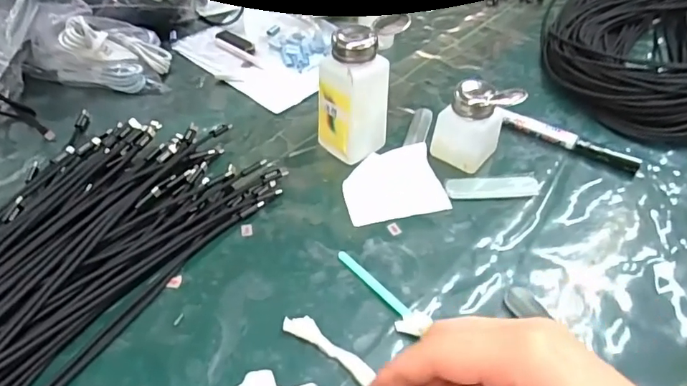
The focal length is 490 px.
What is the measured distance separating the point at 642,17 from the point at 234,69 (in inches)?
22.46

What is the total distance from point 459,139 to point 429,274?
0.478ft

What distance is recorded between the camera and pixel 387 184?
18.40 inches

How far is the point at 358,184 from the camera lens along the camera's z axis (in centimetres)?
46.5

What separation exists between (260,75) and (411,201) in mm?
275

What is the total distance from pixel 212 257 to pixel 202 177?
8.0cm

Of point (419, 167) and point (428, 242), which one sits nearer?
point (428, 242)

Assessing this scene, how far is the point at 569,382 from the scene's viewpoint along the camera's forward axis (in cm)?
16.7

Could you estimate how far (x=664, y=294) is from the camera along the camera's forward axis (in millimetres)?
383

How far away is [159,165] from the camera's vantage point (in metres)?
0.45

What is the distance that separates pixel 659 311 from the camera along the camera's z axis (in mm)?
377

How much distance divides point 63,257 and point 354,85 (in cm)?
27.0

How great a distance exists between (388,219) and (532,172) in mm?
155

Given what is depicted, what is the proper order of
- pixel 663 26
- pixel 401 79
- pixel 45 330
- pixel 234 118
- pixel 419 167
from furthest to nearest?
1. pixel 663 26
2. pixel 401 79
3. pixel 234 118
4. pixel 419 167
5. pixel 45 330

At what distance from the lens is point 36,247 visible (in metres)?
0.38

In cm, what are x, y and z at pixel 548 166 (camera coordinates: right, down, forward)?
(20.9, -2.7, 50.0)

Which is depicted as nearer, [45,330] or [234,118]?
[45,330]

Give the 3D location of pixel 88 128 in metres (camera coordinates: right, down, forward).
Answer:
(-0.277, -0.071, 0.532)

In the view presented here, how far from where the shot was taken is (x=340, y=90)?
0.44m

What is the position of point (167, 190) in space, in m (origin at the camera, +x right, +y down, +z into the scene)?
(-0.155, -0.002, 0.431)

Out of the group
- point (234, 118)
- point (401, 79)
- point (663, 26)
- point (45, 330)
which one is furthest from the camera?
point (663, 26)

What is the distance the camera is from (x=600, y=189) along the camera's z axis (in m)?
0.48

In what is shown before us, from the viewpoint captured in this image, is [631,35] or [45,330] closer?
[45,330]
